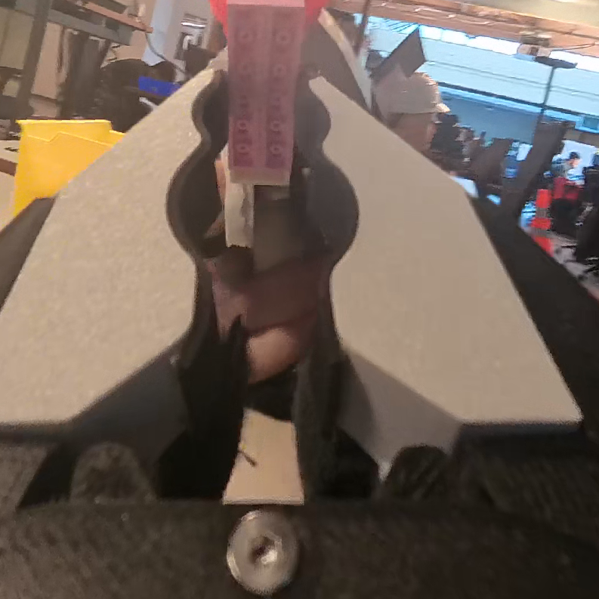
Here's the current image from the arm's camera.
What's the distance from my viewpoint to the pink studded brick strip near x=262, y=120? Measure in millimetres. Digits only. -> 138
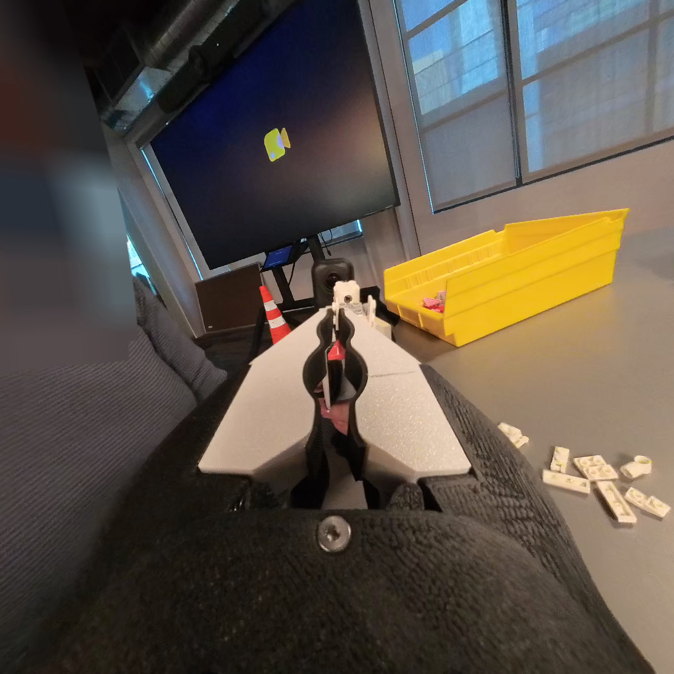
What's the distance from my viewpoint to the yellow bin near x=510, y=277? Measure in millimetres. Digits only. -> 370
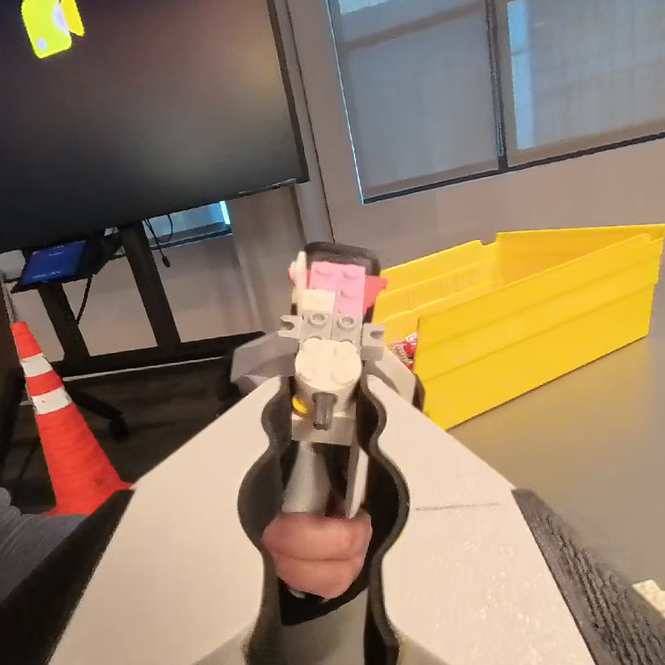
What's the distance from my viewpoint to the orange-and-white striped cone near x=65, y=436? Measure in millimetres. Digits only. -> 1801
